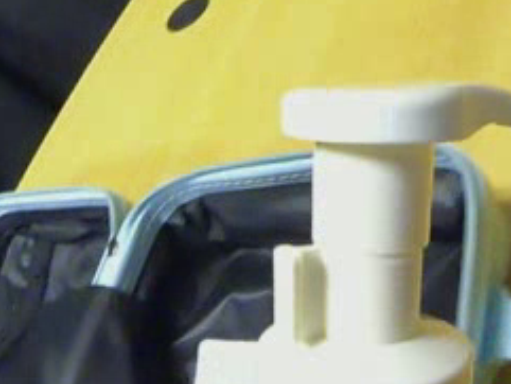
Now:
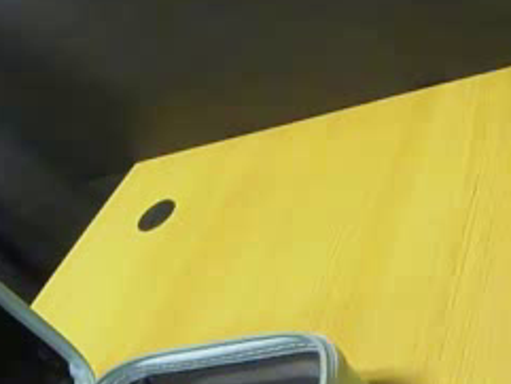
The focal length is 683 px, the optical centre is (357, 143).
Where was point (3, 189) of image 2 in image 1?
[6, 9]
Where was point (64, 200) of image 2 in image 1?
[77, 12]
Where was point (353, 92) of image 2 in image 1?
out of view
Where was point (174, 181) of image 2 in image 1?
out of view
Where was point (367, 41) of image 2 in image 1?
out of view
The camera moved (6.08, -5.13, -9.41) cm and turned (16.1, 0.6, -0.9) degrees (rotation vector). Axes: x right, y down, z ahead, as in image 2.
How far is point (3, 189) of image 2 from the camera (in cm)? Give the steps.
In image 1: (6, 9)
Lens distortion: too large to triangulate
Depth by eye: about 98.2 cm
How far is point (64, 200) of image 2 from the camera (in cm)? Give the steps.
In image 1: (77, 12)
Lens distortion: too large to triangulate
Depth by eye: about 99.9 cm
